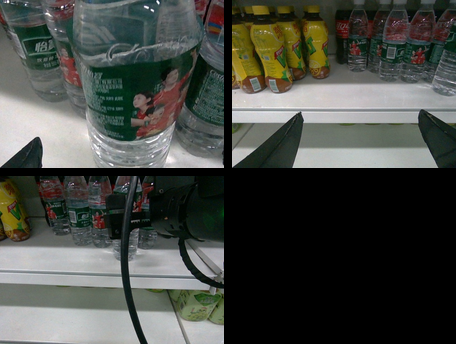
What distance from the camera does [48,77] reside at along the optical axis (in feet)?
0.839

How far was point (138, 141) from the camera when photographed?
0.120 meters

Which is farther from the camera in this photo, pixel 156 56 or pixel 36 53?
pixel 36 53

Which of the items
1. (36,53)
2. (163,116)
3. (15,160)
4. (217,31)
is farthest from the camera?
(36,53)

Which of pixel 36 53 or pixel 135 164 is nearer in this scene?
pixel 135 164

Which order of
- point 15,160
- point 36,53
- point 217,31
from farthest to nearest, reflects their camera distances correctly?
point 36,53 → point 217,31 → point 15,160

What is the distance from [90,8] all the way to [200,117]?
14.1cm

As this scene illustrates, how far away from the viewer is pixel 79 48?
0.306 feet

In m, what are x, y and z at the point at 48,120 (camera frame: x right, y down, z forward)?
(-0.079, 0.046, 0.269)

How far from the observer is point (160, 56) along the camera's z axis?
0.280 ft

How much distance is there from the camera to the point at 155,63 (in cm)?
8.5

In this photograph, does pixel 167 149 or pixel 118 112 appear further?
pixel 167 149

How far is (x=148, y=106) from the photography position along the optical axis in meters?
0.101

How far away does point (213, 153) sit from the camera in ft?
0.710

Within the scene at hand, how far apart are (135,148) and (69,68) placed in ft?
0.363

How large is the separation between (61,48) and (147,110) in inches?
4.67

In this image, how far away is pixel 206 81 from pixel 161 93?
83 millimetres

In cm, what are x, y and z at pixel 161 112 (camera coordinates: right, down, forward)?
(2.4, 1.4, 10.7)

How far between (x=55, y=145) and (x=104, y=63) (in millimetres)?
187

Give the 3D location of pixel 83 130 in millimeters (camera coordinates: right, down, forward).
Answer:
(-34, 55, 257)

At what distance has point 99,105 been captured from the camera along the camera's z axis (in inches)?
3.98

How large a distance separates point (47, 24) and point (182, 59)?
138 mm

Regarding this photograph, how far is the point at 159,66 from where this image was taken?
8.6 cm
